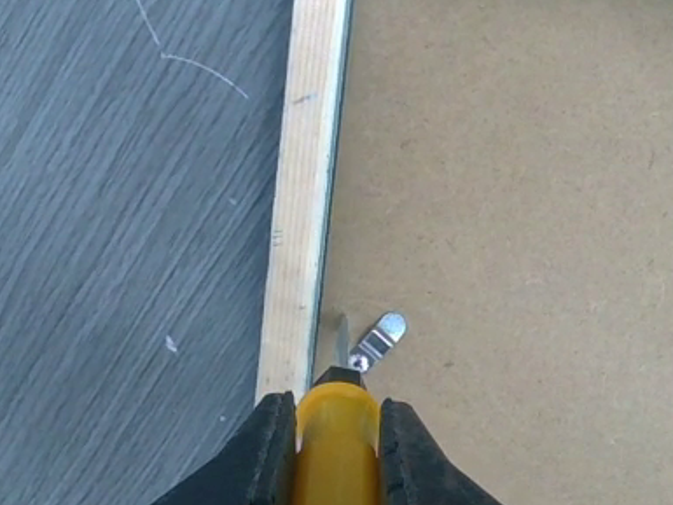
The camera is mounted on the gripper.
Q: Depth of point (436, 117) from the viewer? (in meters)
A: Depth: 0.221 m.
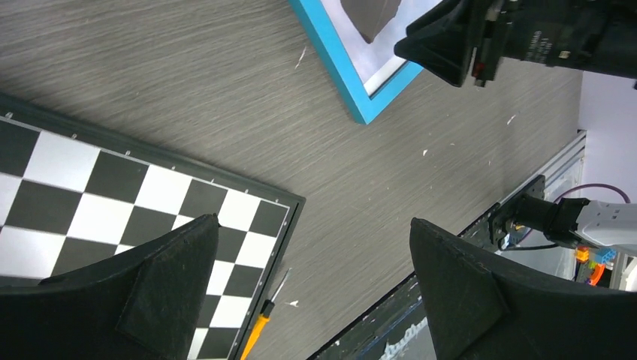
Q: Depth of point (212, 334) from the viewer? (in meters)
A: Depth: 0.333 m.
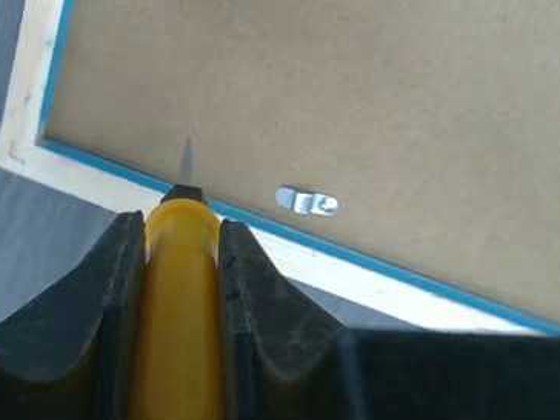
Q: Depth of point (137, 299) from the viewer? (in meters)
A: Depth: 0.094 m.
